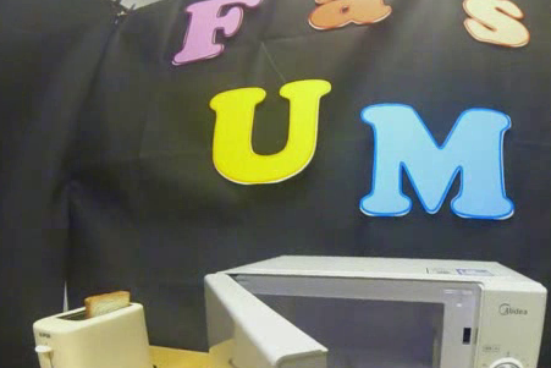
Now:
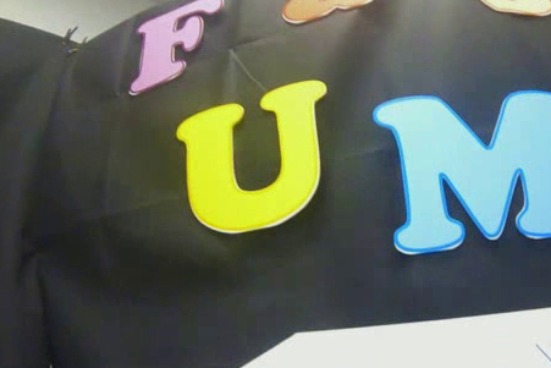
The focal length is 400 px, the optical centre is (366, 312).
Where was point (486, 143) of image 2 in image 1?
[440, 145]
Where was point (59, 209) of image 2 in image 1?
[97, 149]
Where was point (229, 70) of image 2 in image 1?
[258, 59]
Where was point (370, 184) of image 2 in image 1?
[350, 162]
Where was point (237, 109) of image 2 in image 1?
[261, 92]
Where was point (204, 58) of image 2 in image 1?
[240, 44]
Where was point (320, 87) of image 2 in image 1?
[326, 86]
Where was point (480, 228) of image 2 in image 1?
[423, 204]
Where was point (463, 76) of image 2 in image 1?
[437, 90]
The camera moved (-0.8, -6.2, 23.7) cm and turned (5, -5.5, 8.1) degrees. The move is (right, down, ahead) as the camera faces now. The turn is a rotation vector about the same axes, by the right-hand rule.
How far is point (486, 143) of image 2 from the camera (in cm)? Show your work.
Same point in image 1: (440, 145)
Lens distortion: too large to triangulate
Estimated depth: about 56.1 cm
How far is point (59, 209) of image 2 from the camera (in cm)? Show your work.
Same point in image 1: (97, 149)
Lens distortion: too large to triangulate
Estimated depth: about 67.6 cm
